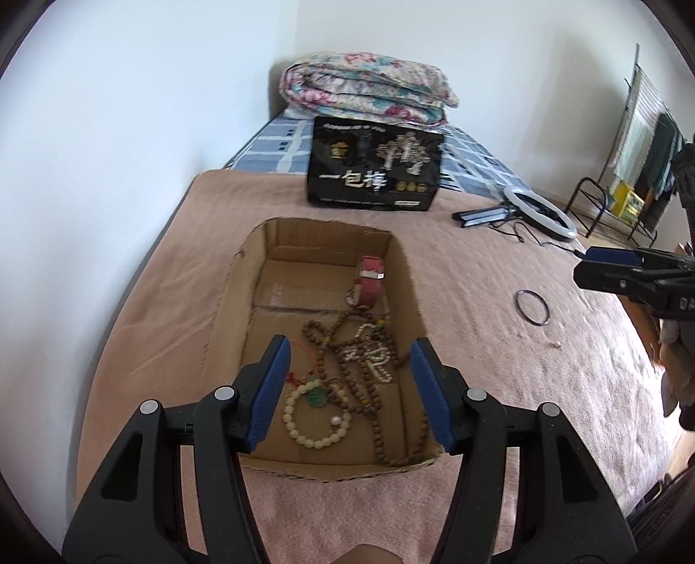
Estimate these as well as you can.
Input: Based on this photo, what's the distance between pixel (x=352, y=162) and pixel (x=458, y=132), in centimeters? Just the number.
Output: 117.5
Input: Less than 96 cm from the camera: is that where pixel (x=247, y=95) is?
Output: Yes.
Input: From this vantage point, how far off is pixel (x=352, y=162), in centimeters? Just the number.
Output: 41.0
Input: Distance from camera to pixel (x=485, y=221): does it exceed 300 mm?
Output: Yes.
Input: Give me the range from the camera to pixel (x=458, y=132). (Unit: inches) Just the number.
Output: 48.6
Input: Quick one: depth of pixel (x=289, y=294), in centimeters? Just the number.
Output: 30.1
